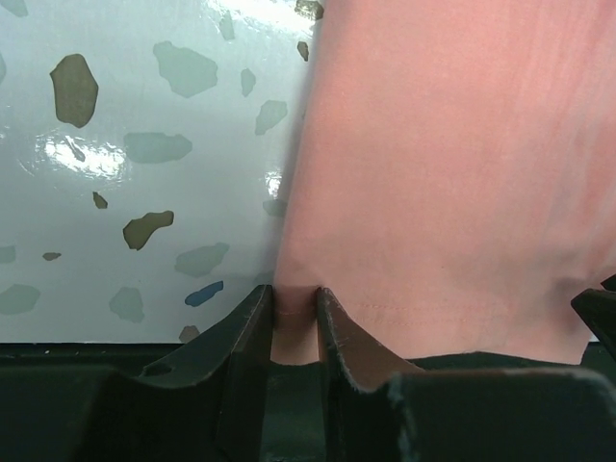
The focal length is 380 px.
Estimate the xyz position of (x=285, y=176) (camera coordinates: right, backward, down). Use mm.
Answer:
(-11, -139, -21)

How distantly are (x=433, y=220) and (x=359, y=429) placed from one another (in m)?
0.134

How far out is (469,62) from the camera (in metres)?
0.137

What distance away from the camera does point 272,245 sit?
0.484ft

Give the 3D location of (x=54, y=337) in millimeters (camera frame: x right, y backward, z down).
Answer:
(-95, -135, 38)

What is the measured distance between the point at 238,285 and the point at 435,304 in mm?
87

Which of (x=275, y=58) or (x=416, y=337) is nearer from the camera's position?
(x=275, y=58)

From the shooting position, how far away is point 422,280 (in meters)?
0.162

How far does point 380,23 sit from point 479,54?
4.1 centimetres

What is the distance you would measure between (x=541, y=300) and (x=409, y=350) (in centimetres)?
8.0

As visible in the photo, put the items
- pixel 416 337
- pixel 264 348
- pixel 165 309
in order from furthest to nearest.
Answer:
pixel 416 337 > pixel 165 309 > pixel 264 348

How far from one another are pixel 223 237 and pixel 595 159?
17.2 centimetres

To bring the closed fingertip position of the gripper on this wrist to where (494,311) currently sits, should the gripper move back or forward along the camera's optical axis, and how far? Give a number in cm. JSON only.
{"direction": "forward", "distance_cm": 3.3}

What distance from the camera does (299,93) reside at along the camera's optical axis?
0.428 feet

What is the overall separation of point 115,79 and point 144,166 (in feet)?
0.089

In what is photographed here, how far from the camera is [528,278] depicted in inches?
7.22

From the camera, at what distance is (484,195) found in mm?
158

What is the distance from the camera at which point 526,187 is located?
16.3cm

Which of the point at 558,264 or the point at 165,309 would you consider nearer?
the point at 165,309

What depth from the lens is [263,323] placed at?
0.103 metres

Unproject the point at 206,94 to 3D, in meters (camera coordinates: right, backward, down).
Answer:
(-0.035, -0.122, -0.046)

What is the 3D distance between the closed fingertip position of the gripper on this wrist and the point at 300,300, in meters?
0.004

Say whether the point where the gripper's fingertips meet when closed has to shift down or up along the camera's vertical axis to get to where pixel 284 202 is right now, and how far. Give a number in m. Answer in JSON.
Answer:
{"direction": "up", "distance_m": 0.036}

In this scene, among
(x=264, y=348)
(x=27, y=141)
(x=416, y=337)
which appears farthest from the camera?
(x=416, y=337)

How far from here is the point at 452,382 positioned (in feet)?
0.110

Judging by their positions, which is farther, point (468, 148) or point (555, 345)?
point (555, 345)

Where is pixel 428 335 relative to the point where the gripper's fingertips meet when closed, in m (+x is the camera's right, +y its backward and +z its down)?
(0.061, -0.023, 0.022)
